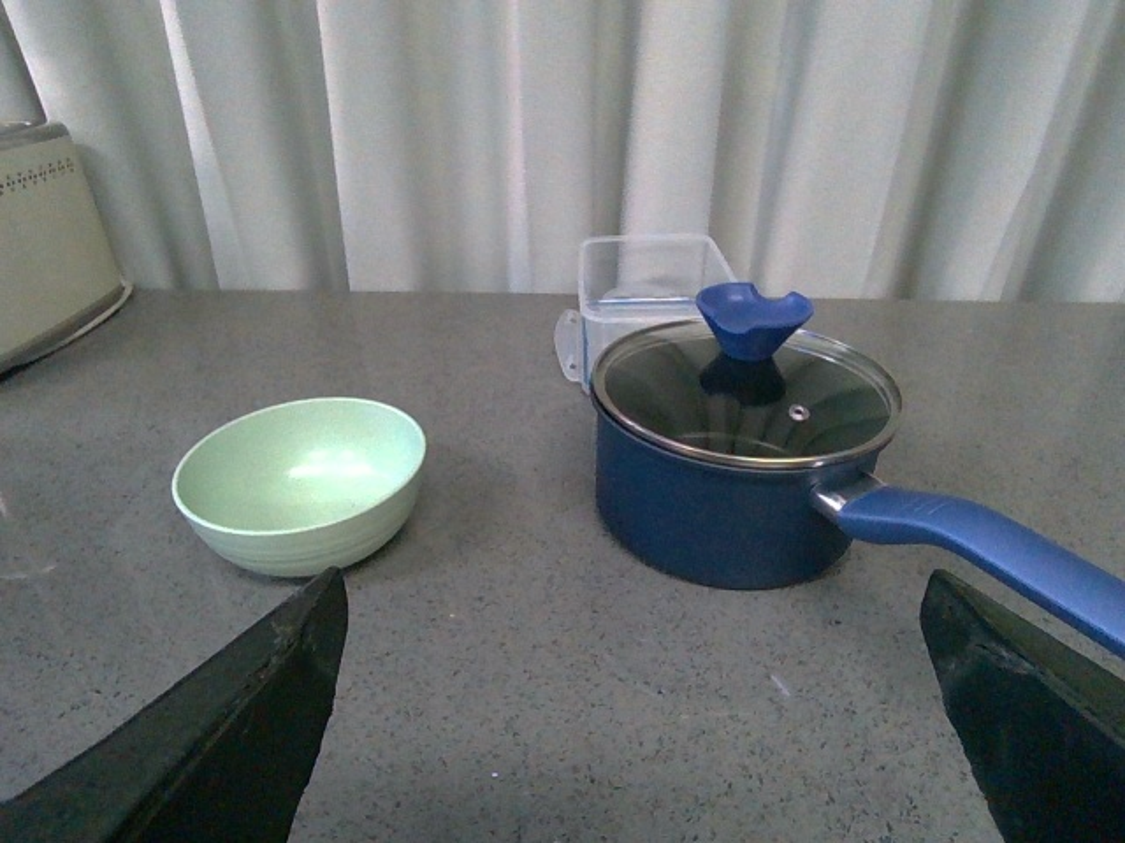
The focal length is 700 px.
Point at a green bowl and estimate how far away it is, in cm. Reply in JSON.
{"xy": [299, 487], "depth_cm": 43.3}
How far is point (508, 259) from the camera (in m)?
0.764
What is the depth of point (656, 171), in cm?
69.2
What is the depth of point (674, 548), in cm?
36.9
